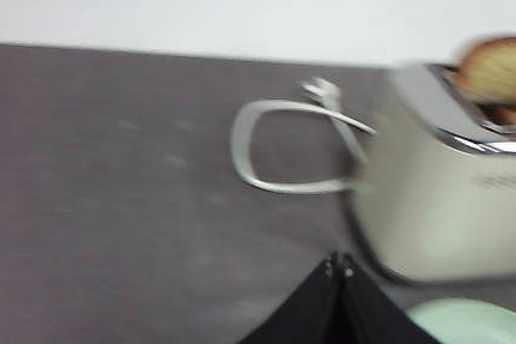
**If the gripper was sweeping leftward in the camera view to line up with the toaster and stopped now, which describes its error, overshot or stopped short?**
overshot

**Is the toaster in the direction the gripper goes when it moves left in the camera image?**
no

